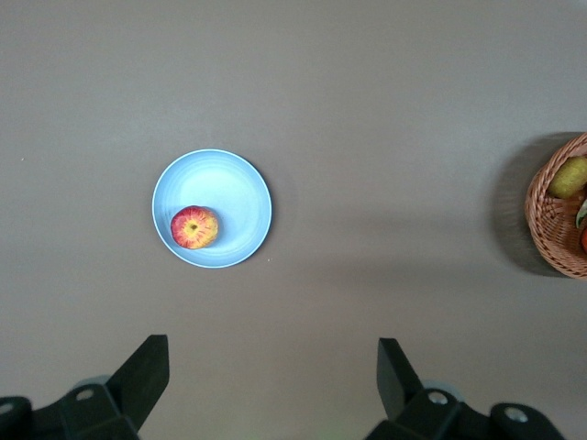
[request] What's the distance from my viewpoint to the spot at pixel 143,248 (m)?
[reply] 0.625 meters.
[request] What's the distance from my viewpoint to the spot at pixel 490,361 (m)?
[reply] 0.657 meters.
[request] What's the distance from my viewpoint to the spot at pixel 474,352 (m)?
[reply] 0.654 meters.
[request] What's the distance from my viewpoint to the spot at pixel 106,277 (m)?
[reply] 0.632 meters.
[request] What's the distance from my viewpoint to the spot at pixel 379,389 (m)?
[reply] 0.147 meters.
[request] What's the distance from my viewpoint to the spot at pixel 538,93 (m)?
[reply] 0.586 meters.
